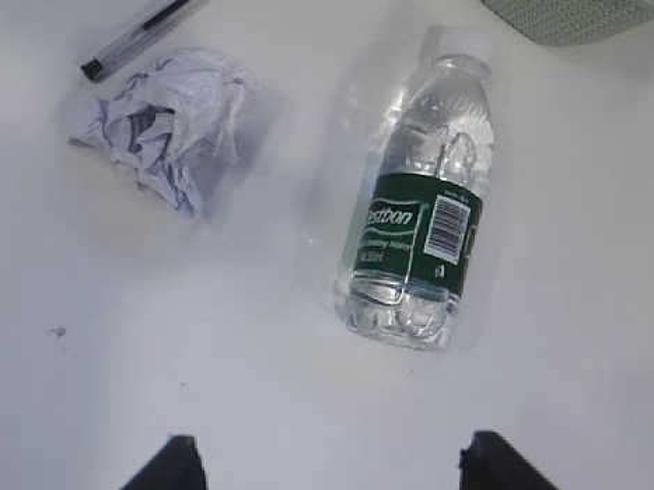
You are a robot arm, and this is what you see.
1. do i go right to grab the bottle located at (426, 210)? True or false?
True.
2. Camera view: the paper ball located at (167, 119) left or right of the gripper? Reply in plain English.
To line up with the paper ball located at (167, 119), the gripper must shift left.
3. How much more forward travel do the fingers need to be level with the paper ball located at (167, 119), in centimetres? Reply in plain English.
Projected onto the approach axis, the distance from the fingertips to the paper ball located at (167, 119) comes to 23.0 cm.
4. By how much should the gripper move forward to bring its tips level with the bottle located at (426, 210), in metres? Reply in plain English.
The fingertips would draw level with the bottle located at (426, 210) after a forward move of 0.235 m.
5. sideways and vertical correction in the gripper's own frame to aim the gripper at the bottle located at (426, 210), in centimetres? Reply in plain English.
The alignment correction needed for the bottle located at (426, 210) in the gripper's frame is 5.3 cm right and 2.4 cm down.
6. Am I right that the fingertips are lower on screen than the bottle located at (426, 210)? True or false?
True.
